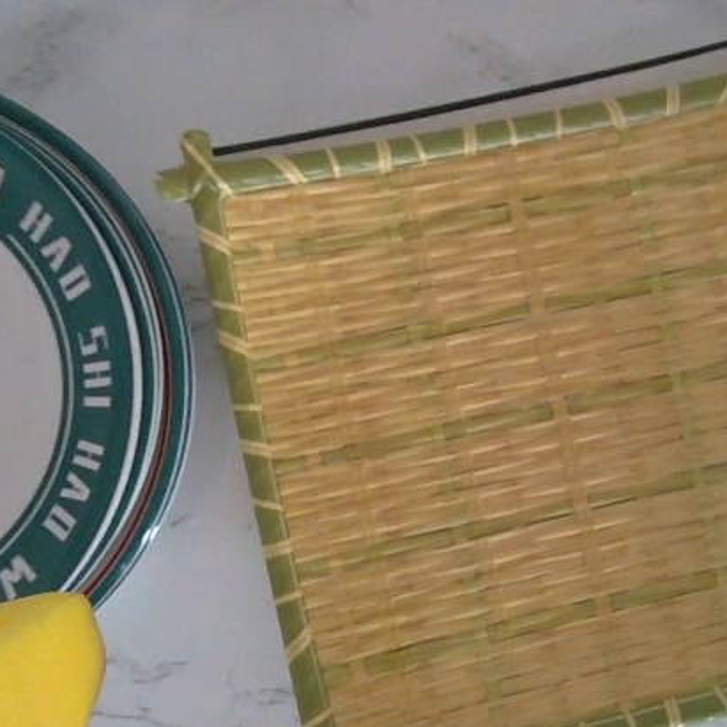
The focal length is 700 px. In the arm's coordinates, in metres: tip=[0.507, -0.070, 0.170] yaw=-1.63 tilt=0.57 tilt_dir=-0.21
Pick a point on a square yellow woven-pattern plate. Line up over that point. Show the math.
Square yellow woven-pattern plate: pixel (552, 444)
Spot straight below the gripper: (414, 530)
Gap right in the picture ≈ 0.046 m
Gap up in the picture ≈ 0.029 m
Picture right, in the arm's axes = (cos(yaw), sin(yaw)) = (cos(-1.63), sin(-1.63)) = (-0.059, -0.998)
Picture up, in the arm's axes = (-sin(yaw), cos(yaw)) = (0.998, -0.059)
Move = gap right * picture right + gap up * picture up = 0.046 * (-0.059, -0.998) + 0.029 * (0.998, -0.059) = (0.026, -0.048) m
Target = tip + move = (0.507, -0.070) + (0.026, -0.048) = (0.533, -0.118) m
Distance to move = sqrt(0.026^2 + (-0.048)^2) = 0.055 m
Lined up already (within 0.02 m)? 0.055 >= 0.02, so no
